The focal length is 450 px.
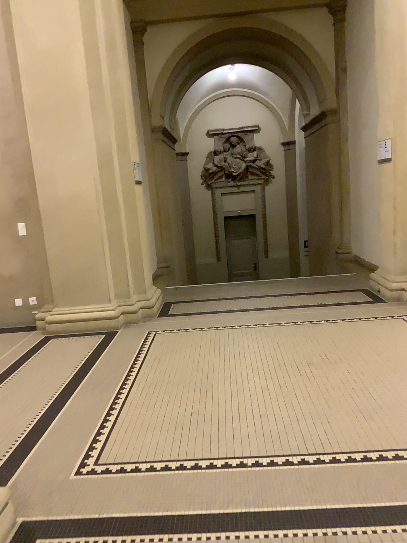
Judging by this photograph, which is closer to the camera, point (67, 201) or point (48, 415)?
point (48, 415)

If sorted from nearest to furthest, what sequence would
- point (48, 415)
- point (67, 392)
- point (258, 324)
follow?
point (48, 415), point (67, 392), point (258, 324)

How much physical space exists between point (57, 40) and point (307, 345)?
3874 millimetres

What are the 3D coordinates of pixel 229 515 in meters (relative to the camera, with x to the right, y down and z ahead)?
(0.12, 1.12, 2.02)

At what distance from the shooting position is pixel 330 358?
366 centimetres

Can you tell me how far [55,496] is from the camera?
7.28 ft

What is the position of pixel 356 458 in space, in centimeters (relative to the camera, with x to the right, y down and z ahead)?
(80, 100, 234)

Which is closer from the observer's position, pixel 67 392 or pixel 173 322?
pixel 67 392

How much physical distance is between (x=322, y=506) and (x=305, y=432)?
60 centimetres

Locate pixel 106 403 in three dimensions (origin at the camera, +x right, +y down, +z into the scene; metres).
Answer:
(-0.69, 0.97, 3.19)

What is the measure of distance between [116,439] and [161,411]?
0.39 meters

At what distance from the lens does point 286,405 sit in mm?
2961

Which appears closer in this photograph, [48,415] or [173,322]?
[48,415]

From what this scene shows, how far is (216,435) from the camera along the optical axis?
268 cm

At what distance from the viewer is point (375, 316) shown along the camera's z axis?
462cm

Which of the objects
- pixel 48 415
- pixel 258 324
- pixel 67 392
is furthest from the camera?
pixel 258 324

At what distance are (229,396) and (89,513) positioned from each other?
130cm

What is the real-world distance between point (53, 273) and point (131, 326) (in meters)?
1.04

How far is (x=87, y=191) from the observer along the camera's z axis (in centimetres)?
481

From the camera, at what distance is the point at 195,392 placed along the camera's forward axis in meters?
3.26

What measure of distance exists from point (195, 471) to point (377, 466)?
3.03 feet

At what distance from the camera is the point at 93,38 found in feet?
15.8

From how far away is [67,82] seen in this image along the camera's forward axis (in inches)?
181
